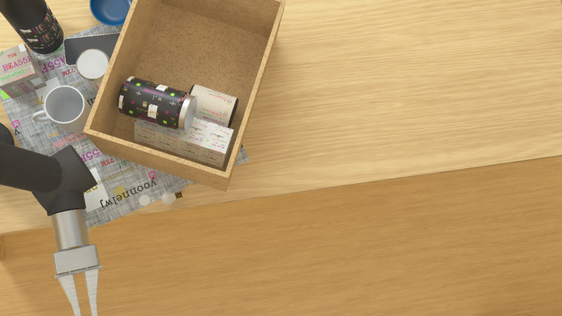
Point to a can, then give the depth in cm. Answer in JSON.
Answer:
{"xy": [92, 68], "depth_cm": 141.3}

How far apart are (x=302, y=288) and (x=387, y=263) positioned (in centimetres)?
31.2

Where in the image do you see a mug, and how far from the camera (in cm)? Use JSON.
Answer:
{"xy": [65, 109], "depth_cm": 149.7}

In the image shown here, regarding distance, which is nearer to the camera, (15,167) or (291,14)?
(15,167)

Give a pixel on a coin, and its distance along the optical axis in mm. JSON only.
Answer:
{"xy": [144, 200], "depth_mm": 1481}

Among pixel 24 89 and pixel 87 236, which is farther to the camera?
pixel 24 89

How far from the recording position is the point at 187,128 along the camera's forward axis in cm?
141.4

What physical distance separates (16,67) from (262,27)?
55.4 cm

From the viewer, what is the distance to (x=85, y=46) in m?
1.524

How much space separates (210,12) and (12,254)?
3.764 feet

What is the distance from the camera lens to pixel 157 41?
5.085 feet

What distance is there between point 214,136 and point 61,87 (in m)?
0.349

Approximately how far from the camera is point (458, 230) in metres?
2.310

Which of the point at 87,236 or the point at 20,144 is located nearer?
the point at 87,236

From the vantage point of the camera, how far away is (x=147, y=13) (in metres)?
1.457

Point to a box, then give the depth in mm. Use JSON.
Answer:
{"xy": [190, 142], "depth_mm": 1429}

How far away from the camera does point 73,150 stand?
4.432ft

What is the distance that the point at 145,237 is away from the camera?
219.4 cm

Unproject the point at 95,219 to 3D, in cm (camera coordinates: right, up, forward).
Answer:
(-41.9, -13.8, 146.4)

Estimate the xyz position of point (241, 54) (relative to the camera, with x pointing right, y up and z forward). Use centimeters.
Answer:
(-9.6, 24.9, 156.5)

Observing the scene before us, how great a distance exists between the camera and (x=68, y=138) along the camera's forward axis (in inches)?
58.66
